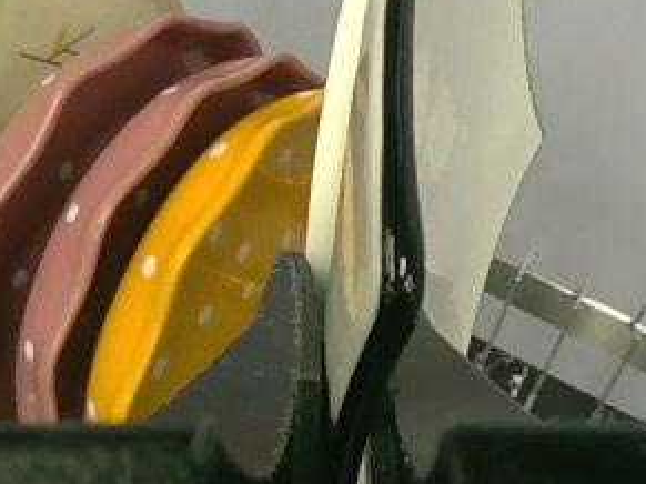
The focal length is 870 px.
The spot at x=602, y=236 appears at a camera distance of 0.709 m.
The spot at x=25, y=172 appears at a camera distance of 0.274 m.
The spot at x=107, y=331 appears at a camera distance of 0.269 m.
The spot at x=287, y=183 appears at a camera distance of 0.284 m.
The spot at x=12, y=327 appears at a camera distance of 0.290 m.
